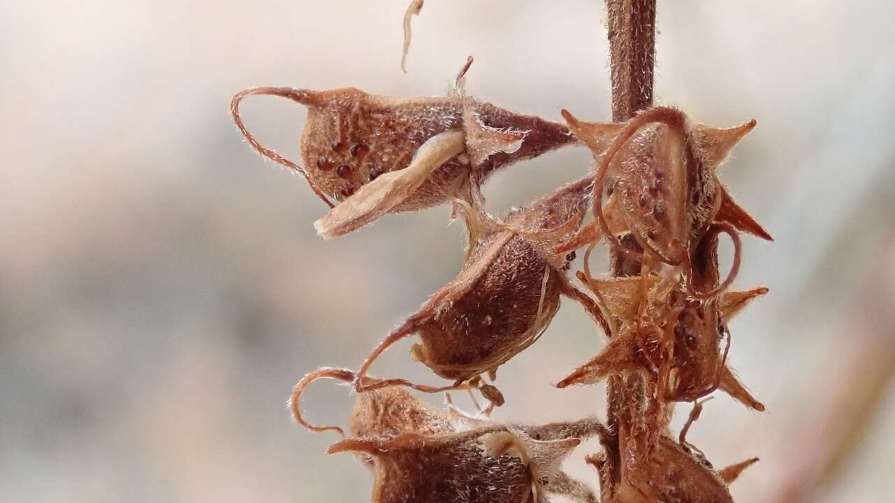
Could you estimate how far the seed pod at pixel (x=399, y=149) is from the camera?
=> 66 mm
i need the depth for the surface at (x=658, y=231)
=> 60 mm
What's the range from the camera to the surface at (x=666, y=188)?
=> 59 mm
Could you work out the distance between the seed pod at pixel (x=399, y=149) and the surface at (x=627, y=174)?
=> 9 mm
